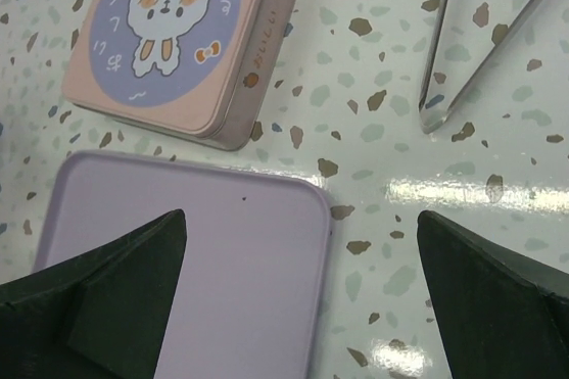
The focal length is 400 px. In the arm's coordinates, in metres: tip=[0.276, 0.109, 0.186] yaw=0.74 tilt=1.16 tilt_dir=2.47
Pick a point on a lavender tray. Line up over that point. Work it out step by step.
Lavender tray: at (240, 329)
Going straight down, the gripper lands at: (382, 249)
Gap right in the image ≈ -0.120 m
Gap up in the image ≈ -0.063 m
Image right, in the arm's axes = (cos(yaw), sin(yaw)) = (cos(0.74), sin(0.74)) = (0.738, 0.674)
Image up, in the arm's axes = (-sin(yaw), cos(yaw)) = (-0.674, 0.738)
Move = gap right × image right + gap up × image up = -0.120 × (0.738, 0.674) + (-0.063) × (-0.674, 0.738) = (-0.046, -0.127) m
Target = tip + move = (0.276, 0.109) + (-0.046, -0.127) = (0.230, -0.018) m
Length of the move = √((-0.046)² + (-0.127)²) = 0.135 m
Already lined up (within 0.02 m)? 0.135 ≥ 0.02, so no
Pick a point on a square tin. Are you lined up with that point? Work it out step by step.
Square tin: at (179, 43)
Going straight down, the gripper lands at: (382, 249)
Gap right in the image ≈ -0.151 m
Gap up in the image ≈ 0.170 m
Image right, in the arm's axes = (cos(yaw), sin(yaw)) = (cos(0.74), sin(0.74)) = (0.738, 0.674)
Image up, in the arm's axes = (-sin(yaw), cos(yaw)) = (-0.674, 0.738)
Move = gap right × image right + gap up × image up = -0.151 × (0.738, 0.674) + 0.170 × (-0.674, 0.738) = (-0.226, 0.024) m
Target = tip + move = (0.276, 0.109) + (-0.226, 0.024) = (0.050, 0.133) m
Length of the move = √((-0.226)² + 0.024²) = 0.227 m
Lined up (within 0.02 m)? 0.227 ≥ 0.02, so no
